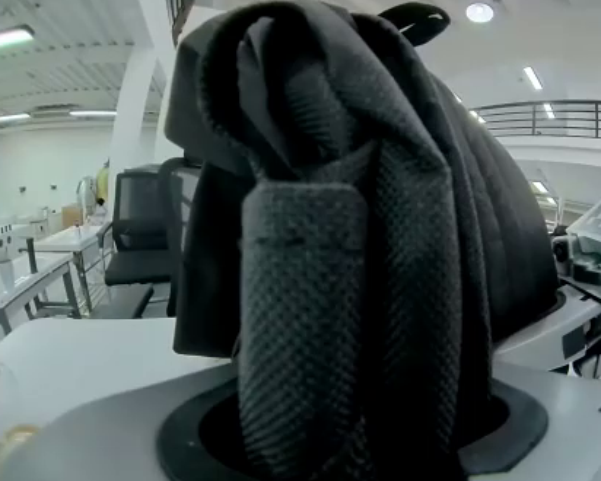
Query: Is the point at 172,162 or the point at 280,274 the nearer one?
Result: Of the point at 172,162 and the point at 280,274, the camera is closer to the point at 280,274.
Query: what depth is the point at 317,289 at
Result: Judging by eye, the point at 317,289 is 2.7 inches from the camera.
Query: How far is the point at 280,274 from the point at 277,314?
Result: The distance separating the point at 280,274 and the point at 277,314 is roughly 0.5 inches.
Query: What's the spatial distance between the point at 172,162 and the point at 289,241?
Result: The distance separating the point at 172,162 and the point at 289,241 is roughly 33.4 inches.
